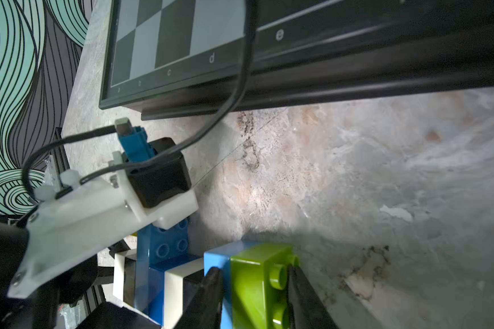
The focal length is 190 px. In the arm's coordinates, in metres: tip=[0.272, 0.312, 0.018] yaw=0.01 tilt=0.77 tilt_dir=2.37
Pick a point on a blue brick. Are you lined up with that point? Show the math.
Blue brick: pixel (218, 256)
Where the gripper would land if it went straight down: (252, 276)
Offset right in the picture: about -0.014 m
Offset up in the picture: about 0.009 m
Picture right, in the arm's axes = (cos(yaw), sin(yaw)) = (cos(0.01), sin(0.01)) = (1.000, 0.010)
Picture up, in the arm's axes = (-sin(yaw), cos(yaw)) = (-0.010, 1.000)
Move = offset right * picture right + offset up * picture up = -0.014 * (1.000, 0.010) + 0.009 * (-0.010, 1.000) = (-0.014, 0.009) m
Goal = tip + move = (0.272, 0.312) + (-0.014, 0.009) = (0.258, 0.321) m
Distance to move = sqrt((-0.014)^2 + 0.009^2) = 0.017 m
Lined up (within 0.02 m)? 0.017 < 0.02, so yes
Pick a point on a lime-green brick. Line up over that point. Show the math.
Lime-green brick: pixel (259, 265)
Where the gripper would land if it went straight down: (252, 276)
Offset right in the picture: about 0.010 m
Offset up in the picture: about 0.010 m
Picture right, in the arm's axes = (cos(yaw), sin(yaw)) = (cos(0.01), sin(0.01)) = (1.000, 0.010)
Picture up, in the arm's axes = (-sin(yaw), cos(yaw)) = (-0.010, 1.000)
Move = offset right * picture right + offset up * picture up = 0.010 * (1.000, 0.010) + 0.010 * (-0.010, 1.000) = (0.010, 0.010) m
Goal = tip + move = (0.272, 0.312) + (0.010, 0.010) = (0.282, 0.322) m
Distance to move = sqrt(0.010^2 + 0.010^2) = 0.014 m
Already lined up (within 0.02 m)? 0.014 < 0.02, so yes
